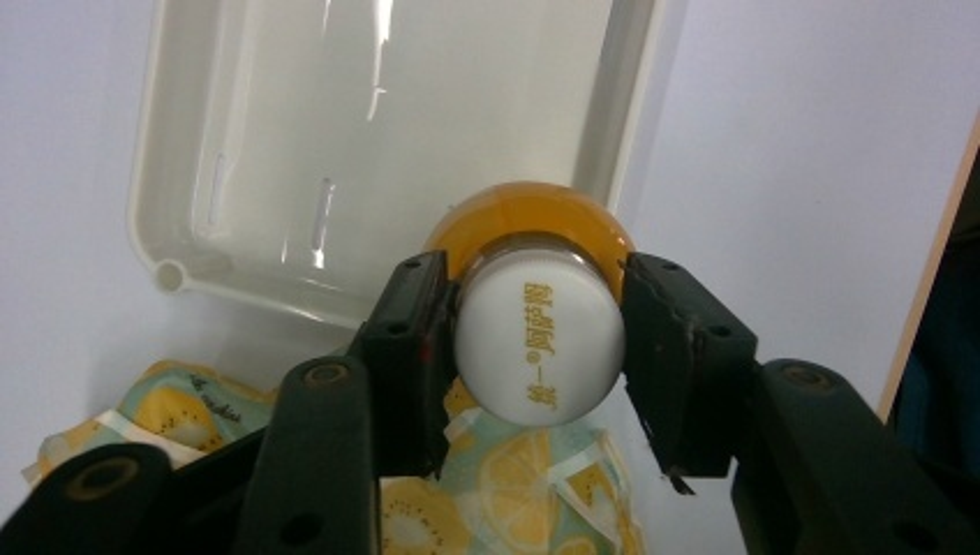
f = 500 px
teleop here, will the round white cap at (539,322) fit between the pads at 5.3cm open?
Yes.
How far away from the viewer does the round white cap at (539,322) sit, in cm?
9.1cm.
